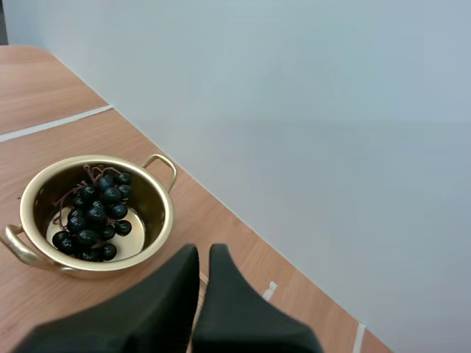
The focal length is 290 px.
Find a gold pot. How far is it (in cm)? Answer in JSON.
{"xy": [149, 204], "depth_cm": 38.7}
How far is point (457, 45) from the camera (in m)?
0.270
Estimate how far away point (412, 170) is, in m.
0.340
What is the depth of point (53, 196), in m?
0.340
